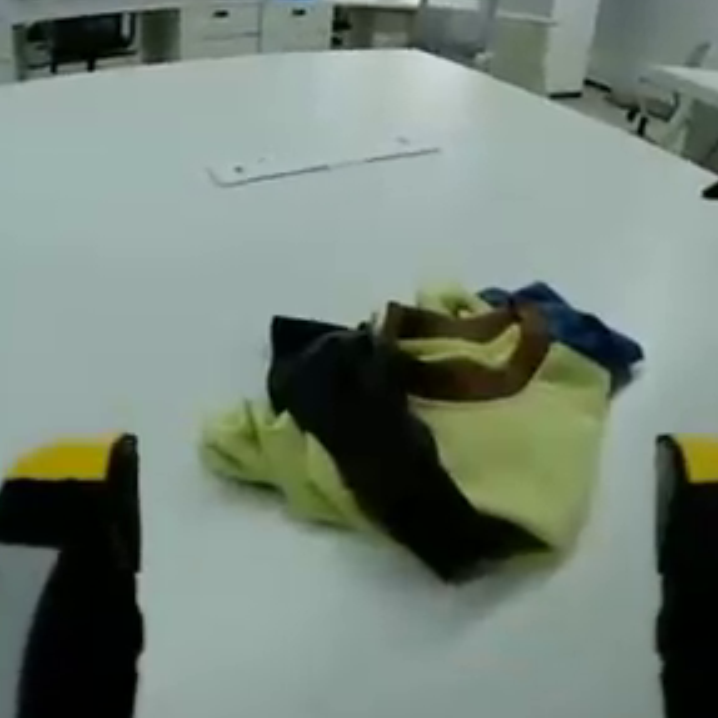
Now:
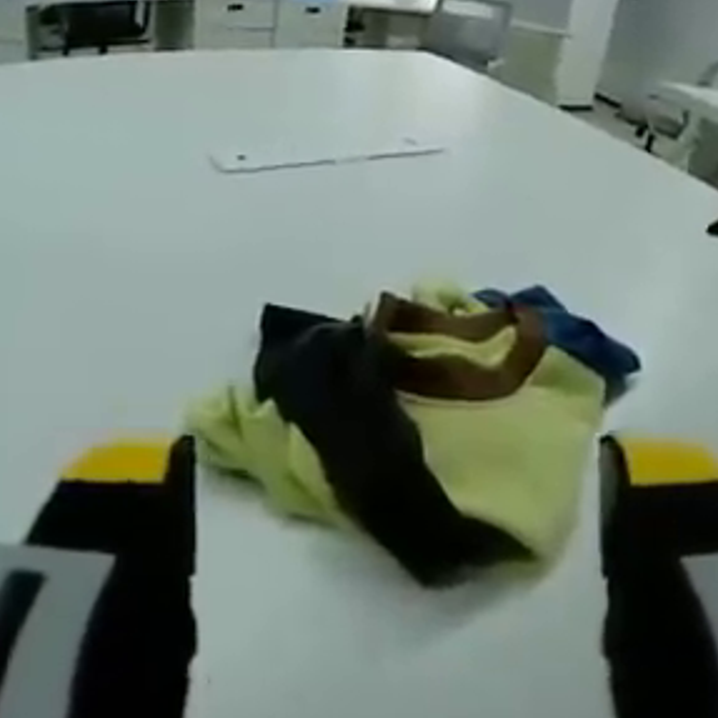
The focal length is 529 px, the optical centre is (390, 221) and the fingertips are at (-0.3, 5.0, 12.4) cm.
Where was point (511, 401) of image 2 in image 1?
[518, 398]
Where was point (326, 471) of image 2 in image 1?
[344, 478]
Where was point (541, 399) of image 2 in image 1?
[548, 394]
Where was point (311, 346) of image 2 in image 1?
[320, 355]
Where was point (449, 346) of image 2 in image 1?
[456, 349]
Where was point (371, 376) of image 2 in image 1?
[381, 382]
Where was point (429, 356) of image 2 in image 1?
[436, 360]
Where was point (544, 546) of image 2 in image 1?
[558, 538]
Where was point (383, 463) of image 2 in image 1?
[397, 466]
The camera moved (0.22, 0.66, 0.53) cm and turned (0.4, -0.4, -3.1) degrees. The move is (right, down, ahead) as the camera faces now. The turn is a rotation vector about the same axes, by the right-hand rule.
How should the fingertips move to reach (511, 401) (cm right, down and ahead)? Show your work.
In image 1: (518, 398)
Lens distortion: small
With the camera's turn undone = (518, 398) rotated by (-0.4, 0.4, 3.1) degrees = (512, 409)
Parallax in y = 409 − 401 = 8 px, too small to triangulate
Estimated depth ≈ 25.4 cm
Right of the camera ≈ 6.2 cm
Down from the camera ≈ 9.2 cm
From the fingertips = (right, down, depth) − fingertips = (6.2, 9.2, 25.4) − (-0.3, 5.0, 12.4) = (6.5, 4.2, 13.0) cm
Is that point where the fingertips would close? no
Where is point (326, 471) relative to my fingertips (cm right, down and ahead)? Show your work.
In image 1: (344, 478)
Lens distortion: too large to triangulate
Estimated depth ≈ 21.6 cm
Right of the camera ≈ -2.9 cm
Down from the camera ≈ 11.2 cm
From the fingertips = (right, down, depth) − fingertips = (-2.9, 11.2, 21.6) − (-0.3, 5.0, 12.4) = (-2.6, 6.2, 9.2) cm
Is that point where the fingertips would close? no
